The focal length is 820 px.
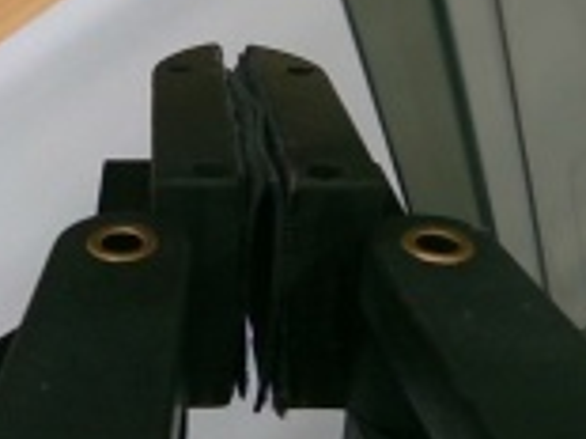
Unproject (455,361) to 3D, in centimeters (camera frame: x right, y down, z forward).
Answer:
(1.2, 1.1, 6.6)

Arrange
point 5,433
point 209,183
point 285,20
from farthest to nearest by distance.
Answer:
point 285,20
point 209,183
point 5,433

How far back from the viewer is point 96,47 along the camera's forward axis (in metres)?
0.188

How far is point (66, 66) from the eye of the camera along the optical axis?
0.609 feet

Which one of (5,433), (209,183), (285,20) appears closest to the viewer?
(5,433)

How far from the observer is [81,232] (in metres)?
0.078

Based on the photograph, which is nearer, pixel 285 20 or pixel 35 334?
pixel 35 334

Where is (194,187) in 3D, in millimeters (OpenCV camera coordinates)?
(-10, -3, 84)

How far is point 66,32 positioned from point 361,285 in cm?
13.3

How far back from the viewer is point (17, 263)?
166 millimetres

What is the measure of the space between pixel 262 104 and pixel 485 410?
2.08 inches

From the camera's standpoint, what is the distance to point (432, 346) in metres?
0.068

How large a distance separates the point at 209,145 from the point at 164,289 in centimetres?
2.5

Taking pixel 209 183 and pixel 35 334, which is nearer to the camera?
pixel 35 334

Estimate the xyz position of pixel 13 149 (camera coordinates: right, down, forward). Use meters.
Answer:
(-0.063, -0.016, 0.177)

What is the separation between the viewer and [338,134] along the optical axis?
0.096m

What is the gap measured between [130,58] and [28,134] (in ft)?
0.097

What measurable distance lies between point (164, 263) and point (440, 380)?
2.6cm

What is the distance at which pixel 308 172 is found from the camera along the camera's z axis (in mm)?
88

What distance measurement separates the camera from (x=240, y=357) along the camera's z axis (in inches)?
3.58

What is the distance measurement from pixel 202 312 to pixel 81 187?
94 mm

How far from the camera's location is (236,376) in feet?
0.301
